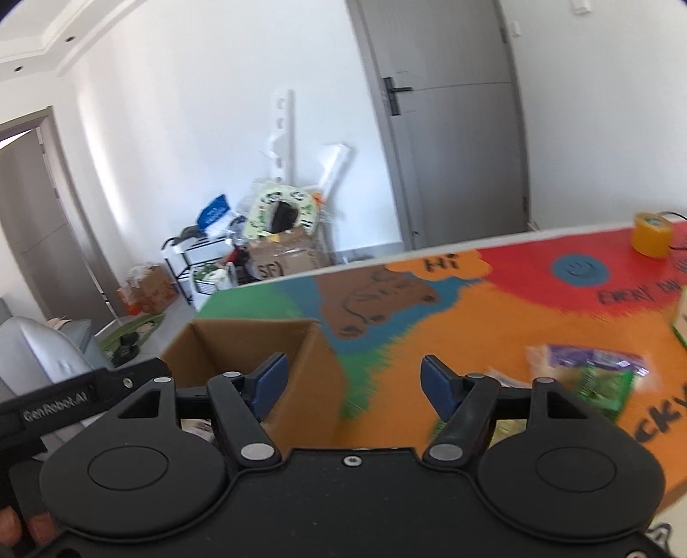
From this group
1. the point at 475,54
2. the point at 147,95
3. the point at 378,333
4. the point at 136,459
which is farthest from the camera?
the point at 147,95

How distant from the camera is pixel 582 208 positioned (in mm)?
1135

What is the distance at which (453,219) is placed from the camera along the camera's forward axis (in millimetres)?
1918

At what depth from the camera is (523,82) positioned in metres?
1.346

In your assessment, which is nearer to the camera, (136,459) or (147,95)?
(136,459)

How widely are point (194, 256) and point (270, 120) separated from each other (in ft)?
3.609

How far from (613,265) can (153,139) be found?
2462mm

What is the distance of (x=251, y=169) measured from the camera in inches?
72.73

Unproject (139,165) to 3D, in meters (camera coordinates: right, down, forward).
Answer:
(-1.559, -0.869, 1.867)

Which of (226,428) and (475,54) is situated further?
(475,54)

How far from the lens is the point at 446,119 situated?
5.253 ft

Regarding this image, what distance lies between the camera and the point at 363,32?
1.372m

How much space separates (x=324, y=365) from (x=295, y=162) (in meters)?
1.769

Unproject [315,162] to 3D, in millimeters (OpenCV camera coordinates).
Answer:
(-216, -720, 1801)

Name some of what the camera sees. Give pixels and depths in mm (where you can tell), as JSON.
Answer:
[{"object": "yellow tape roll", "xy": [653, 234]}, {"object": "green packet", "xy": [601, 384], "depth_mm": 200}, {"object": "purple-and-white packet", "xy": [588, 359], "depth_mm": 221}, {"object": "table", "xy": [430, 335], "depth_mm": 363}]

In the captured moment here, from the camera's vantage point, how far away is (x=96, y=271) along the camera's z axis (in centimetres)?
212.7

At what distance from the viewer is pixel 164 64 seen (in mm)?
1468

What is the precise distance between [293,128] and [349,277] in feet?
4.936
